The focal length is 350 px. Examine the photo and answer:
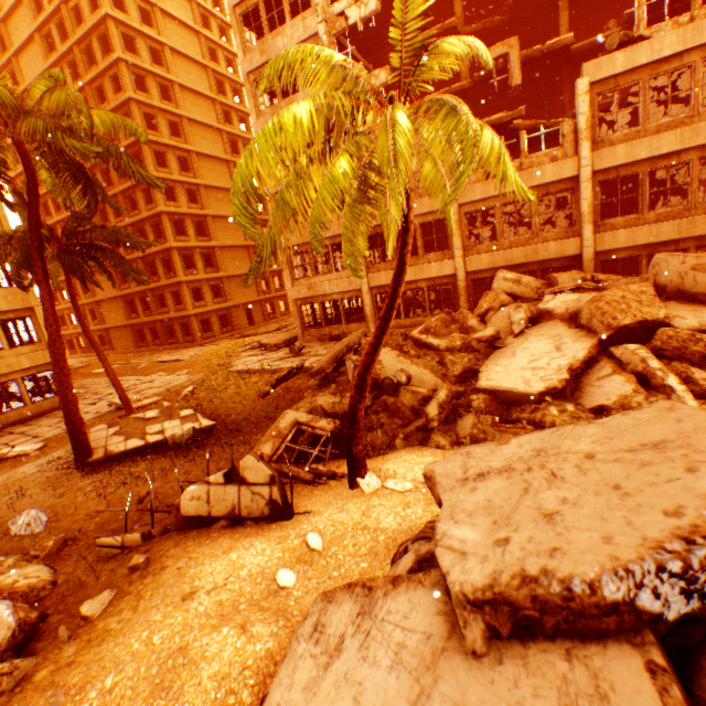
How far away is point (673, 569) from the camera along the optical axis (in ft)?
7.05

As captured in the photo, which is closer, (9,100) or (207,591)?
(207,591)

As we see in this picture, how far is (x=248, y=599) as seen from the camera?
443cm

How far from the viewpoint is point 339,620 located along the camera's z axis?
3225 millimetres

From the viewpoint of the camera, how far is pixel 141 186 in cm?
3184

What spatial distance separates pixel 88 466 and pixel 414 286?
588 inches

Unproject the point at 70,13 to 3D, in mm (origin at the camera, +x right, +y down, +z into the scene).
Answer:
(-24185, -28993, 30172)

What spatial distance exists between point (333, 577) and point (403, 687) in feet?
7.48

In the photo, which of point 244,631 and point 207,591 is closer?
point 244,631

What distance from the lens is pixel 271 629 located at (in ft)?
12.6

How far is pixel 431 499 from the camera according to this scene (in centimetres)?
617

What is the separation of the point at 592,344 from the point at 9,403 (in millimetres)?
27300

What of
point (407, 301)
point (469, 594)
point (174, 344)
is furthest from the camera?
point (174, 344)

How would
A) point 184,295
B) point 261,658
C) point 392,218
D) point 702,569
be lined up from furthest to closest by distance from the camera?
point 184,295 > point 392,218 > point 261,658 > point 702,569

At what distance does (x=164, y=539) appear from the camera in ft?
20.0

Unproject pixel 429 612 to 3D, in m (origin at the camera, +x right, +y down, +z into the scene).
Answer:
(0.63, 2.12, 2.88)

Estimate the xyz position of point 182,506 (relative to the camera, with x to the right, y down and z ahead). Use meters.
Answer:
(-2.97, 2.68, 6.16)

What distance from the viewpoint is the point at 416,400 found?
388 inches

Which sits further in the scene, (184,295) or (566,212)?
(184,295)

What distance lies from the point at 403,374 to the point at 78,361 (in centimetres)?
4467

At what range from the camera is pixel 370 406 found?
901cm

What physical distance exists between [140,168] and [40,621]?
428 inches

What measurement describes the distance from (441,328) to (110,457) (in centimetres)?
1214
